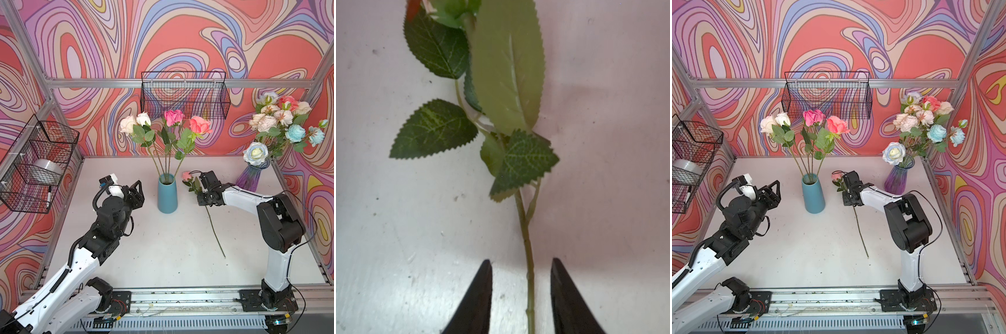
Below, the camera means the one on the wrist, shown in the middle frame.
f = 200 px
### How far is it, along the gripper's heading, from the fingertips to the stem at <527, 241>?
2.5 centimeters

